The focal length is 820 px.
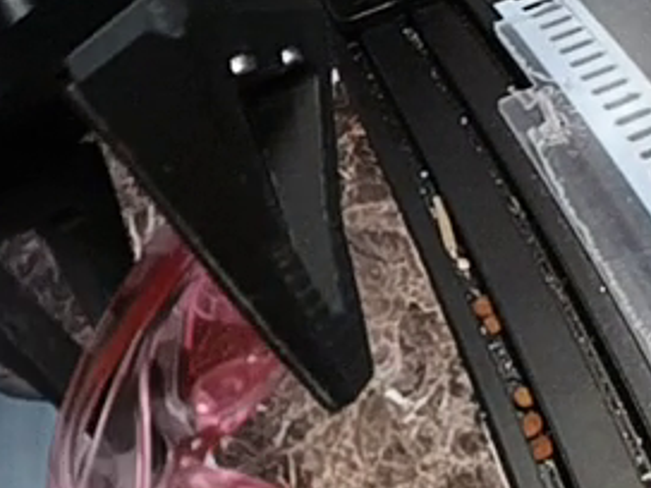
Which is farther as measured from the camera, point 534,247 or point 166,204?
point 534,247

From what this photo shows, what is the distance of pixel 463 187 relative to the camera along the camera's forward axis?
1.121 ft

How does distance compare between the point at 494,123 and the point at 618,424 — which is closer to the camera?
the point at 618,424

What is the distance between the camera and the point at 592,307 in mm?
288

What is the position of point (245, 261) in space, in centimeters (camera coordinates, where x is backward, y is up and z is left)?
(-13.0, -0.3, 1.3)

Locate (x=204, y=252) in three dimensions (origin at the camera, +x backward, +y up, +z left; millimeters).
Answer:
(-129, -1, 19)

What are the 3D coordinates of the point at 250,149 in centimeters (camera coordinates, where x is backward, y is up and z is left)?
(-12.7, 1.5, 1.2)

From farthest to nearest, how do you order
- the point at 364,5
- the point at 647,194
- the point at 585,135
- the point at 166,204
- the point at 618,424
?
the point at 364,5, the point at 585,135, the point at 647,194, the point at 618,424, the point at 166,204

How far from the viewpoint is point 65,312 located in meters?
0.17

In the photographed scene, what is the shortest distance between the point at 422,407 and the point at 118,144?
0.19m

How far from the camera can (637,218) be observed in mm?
304

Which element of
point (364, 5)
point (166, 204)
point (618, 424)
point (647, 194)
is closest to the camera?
point (166, 204)

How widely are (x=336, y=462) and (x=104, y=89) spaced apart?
0.19 m

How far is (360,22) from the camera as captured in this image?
428 millimetres

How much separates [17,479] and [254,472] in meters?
0.10

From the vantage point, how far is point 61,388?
6.05 inches

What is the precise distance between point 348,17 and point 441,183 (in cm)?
12.8

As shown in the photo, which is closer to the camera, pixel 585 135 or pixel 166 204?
pixel 166 204

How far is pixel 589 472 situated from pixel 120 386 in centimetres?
17.3

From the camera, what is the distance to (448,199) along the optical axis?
33.9 cm

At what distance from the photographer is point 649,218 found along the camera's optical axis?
30.2cm

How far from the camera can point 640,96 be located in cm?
34.3

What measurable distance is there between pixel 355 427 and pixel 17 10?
0.20m
